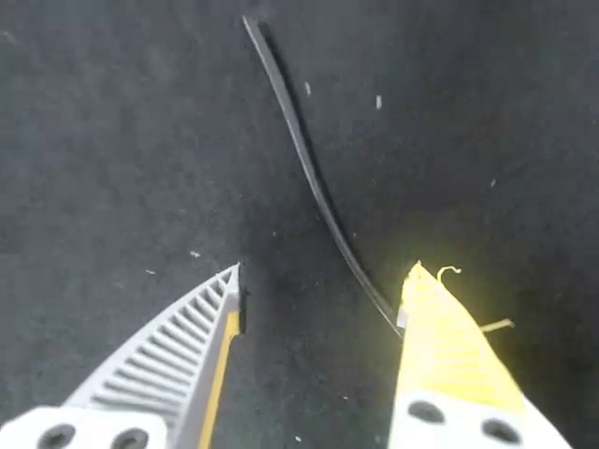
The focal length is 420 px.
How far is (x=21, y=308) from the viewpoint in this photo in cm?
13.4

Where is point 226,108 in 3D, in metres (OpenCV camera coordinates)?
(-0.019, -0.034, 0.132)

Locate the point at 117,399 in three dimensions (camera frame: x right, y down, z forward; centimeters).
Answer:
(-3.2, 3.4, 7.9)

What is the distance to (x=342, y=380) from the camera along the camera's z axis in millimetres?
138

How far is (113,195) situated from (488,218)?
11.8 cm

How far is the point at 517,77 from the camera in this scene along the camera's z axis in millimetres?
133

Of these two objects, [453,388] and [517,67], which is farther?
[517,67]

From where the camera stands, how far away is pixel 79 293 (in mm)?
134

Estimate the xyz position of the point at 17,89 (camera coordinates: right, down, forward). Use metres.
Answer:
(-0.083, -0.039, 0.131)

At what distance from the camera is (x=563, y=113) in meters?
0.134

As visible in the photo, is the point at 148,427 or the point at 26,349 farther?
the point at 26,349

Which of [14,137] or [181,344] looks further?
[14,137]

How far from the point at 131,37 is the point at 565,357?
17.0cm

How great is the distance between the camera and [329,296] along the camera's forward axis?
136 millimetres

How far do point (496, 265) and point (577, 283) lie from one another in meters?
0.027

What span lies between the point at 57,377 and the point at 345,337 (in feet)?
0.303

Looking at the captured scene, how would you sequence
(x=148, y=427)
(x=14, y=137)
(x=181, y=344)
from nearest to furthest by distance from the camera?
(x=148, y=427) → (x=181, y=344) → (x=14, y=137)

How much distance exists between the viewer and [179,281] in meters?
0.134

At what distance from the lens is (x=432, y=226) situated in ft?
0.443

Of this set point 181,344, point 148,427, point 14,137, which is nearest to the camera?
point 148,427

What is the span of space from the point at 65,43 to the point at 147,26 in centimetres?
2.5

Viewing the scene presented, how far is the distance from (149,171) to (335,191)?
5.8 cm

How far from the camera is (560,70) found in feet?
0.438
